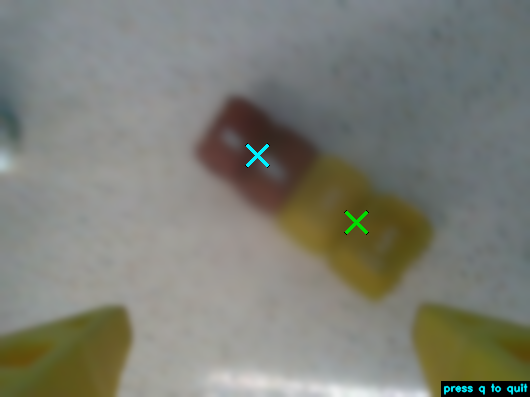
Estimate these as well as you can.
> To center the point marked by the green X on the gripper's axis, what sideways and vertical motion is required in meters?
right by 0.037 m and up by 0.003 m
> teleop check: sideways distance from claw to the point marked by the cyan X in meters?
left by 0.006 m
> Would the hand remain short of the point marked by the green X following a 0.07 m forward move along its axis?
no
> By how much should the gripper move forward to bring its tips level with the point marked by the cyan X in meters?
0.084 m
